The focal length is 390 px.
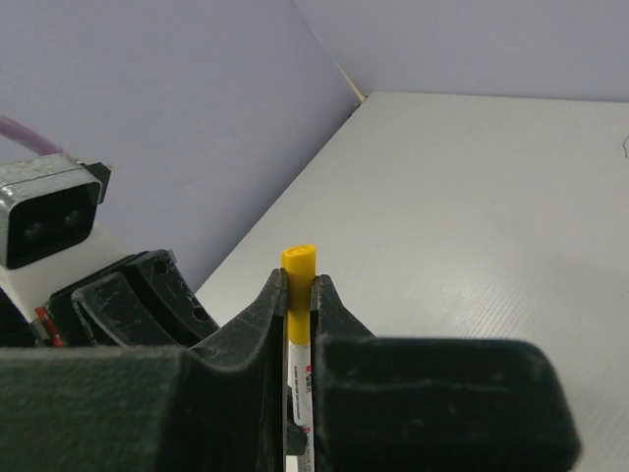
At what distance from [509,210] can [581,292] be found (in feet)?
0.39

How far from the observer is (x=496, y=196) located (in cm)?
44.3

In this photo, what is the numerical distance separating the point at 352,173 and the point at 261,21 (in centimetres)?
33.0

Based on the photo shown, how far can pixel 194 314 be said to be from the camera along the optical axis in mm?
204

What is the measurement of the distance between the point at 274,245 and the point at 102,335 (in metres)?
0.48

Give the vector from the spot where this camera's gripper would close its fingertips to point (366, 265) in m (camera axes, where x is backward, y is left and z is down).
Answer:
(-0.352, -0.060, 0.026)

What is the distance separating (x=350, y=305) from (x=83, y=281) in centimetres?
33.6

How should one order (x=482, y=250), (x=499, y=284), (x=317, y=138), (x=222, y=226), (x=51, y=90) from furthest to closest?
(x=317, y=138) > (x=222, y=226) > (x=51, y=90) > (x=482, y=250) > (x=499, y=284)

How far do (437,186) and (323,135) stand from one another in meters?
0.39

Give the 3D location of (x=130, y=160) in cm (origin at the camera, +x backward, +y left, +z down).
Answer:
(-65.3, 32.6, -12.3)

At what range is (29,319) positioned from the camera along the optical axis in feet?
0.56

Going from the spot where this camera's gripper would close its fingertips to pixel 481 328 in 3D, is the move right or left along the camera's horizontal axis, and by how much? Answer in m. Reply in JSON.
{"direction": "right", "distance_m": 0.154}

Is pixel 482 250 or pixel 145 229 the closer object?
pixel 482 250

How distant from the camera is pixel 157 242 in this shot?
2.365ft

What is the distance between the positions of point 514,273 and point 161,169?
23.04 inches

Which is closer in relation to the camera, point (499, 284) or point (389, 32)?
point (499, 284)

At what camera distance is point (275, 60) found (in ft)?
2.39

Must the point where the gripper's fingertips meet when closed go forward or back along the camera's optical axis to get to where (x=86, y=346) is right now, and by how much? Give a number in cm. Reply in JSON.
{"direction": "forward", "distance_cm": 2.4}

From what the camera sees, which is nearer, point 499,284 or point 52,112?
point 499,284

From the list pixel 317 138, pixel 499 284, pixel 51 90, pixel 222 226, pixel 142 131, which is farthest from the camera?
pixel 317 138

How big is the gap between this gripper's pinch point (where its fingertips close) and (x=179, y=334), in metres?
0.09

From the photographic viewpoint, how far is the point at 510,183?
0.44 metres

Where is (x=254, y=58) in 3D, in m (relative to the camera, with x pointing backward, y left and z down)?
(-0.707, 0.125, -0.321)

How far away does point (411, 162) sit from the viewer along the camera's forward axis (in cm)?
56.9

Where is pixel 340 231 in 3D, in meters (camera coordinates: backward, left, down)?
(-0.574, -0.028, -0.002)

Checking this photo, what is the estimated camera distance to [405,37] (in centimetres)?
57.7

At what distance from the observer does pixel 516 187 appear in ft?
1.42
